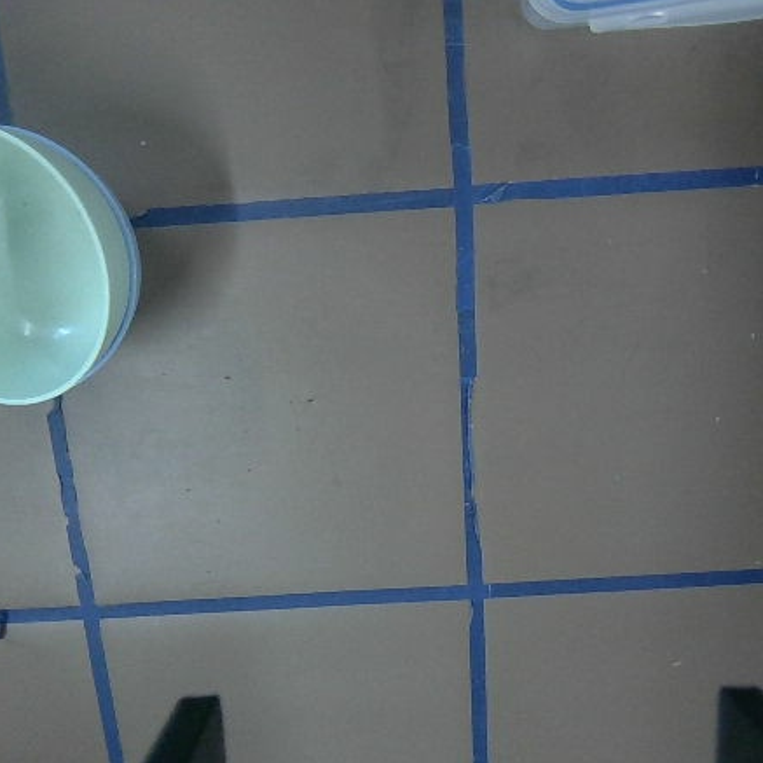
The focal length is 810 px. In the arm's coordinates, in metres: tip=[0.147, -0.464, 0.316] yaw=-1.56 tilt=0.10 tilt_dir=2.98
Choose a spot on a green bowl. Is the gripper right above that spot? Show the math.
Green bowl: at (4, 268)
Spot straight below the gripper: (435, 403)
Gap right in the picture ~ -0.236 m
Gap up in the picture ~ 0.084 m
Picture right, in the arm's axes = (cos(yaw), sin(yaw)) = (cos(-1.56), sin(-1.56)) = (0.011, -1.000)
Picture up, in the arm's axes = (-sin(yaw), cos(yaw)) = (1.000, 0.011)
Move = gap right * picture right + gap up * picture up = -0.236 * (0.011, -1.000) + 0.084 * (1.000, 0.011) = (0.081, 0.237) m
Goal = tip + move = (0.147, -0.464) + (0.081, 0.237) = (0.228, -0.227) m
Distance to move = sqrt(0.081**2 + 0.237**2) = 0.250 m
Lined up (within 0.02 m)? 0.250 >= 0.02, so no
